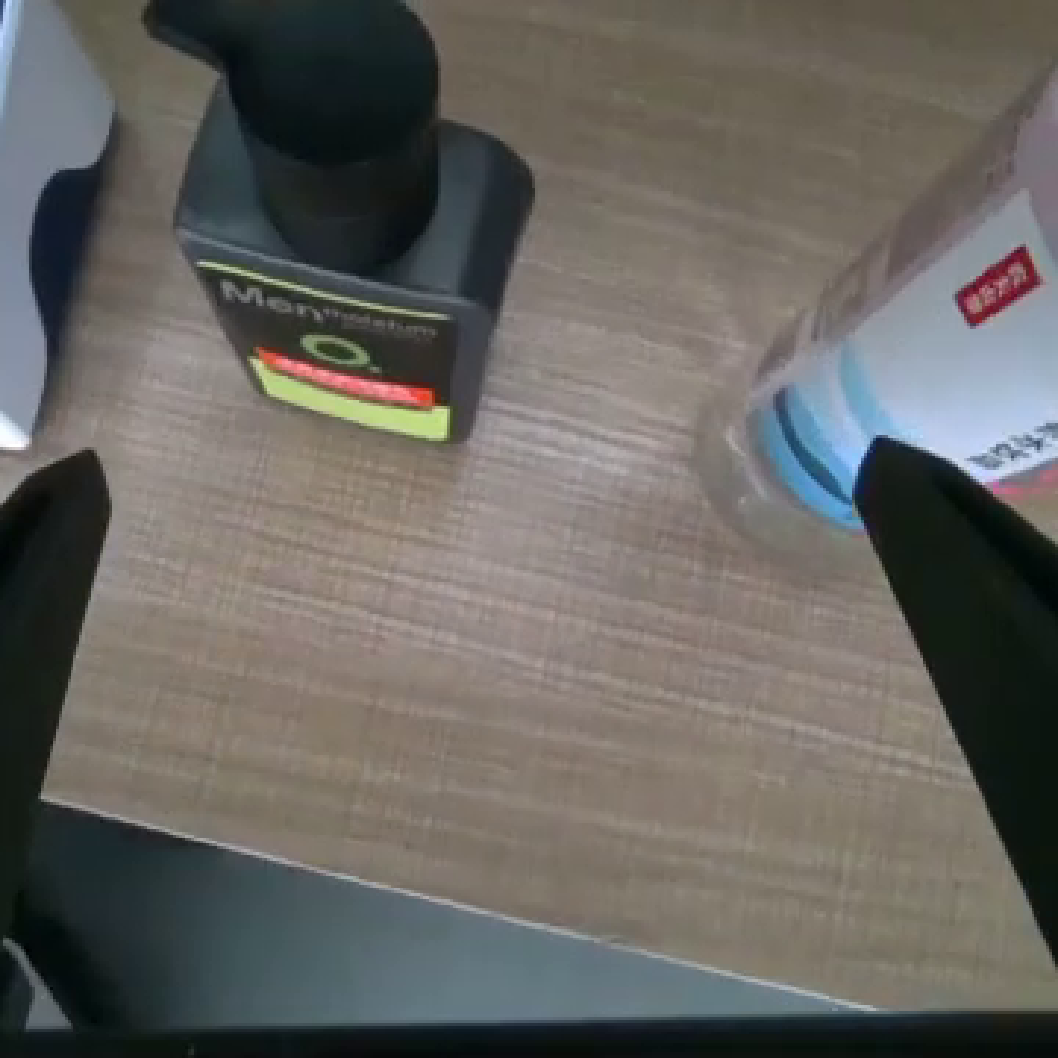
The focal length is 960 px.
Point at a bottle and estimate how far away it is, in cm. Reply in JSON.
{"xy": [357, 201], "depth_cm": 15.3}
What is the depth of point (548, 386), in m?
0.273
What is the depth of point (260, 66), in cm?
14.5
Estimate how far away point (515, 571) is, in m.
0.264
